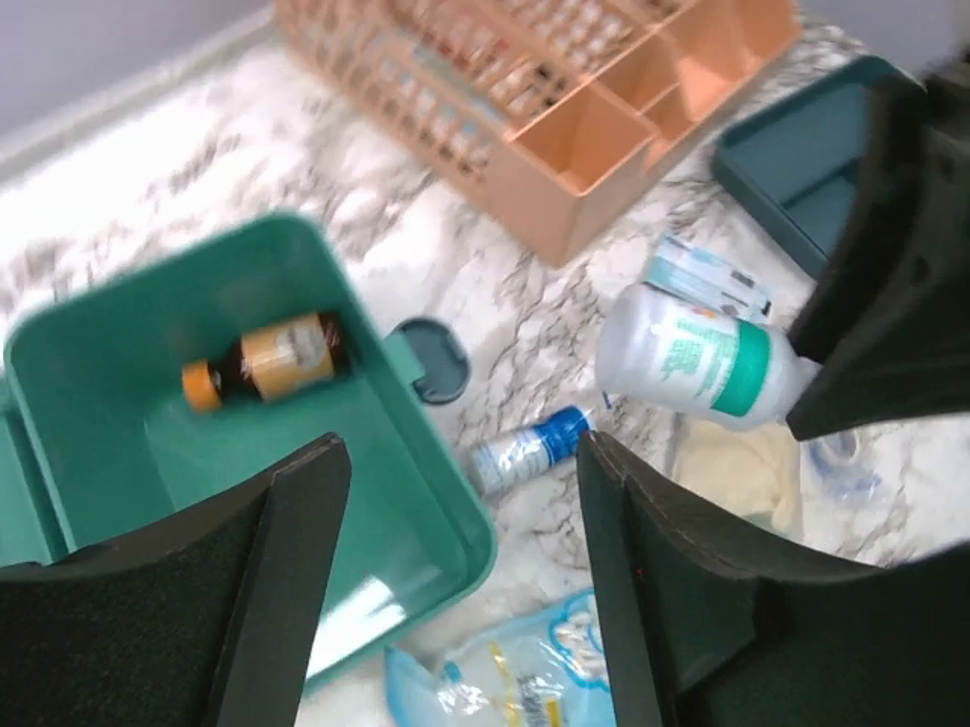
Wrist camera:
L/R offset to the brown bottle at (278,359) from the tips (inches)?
Probably 4.8 inches to the left.
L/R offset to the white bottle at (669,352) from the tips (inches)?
Probably 2.9 inches to the right.
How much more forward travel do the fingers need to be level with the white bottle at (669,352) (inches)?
Around 2.5 inches to go.
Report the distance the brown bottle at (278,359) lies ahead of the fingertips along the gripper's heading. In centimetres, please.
The brown bottle at (278,359) is 15.7 centimetres ahead.
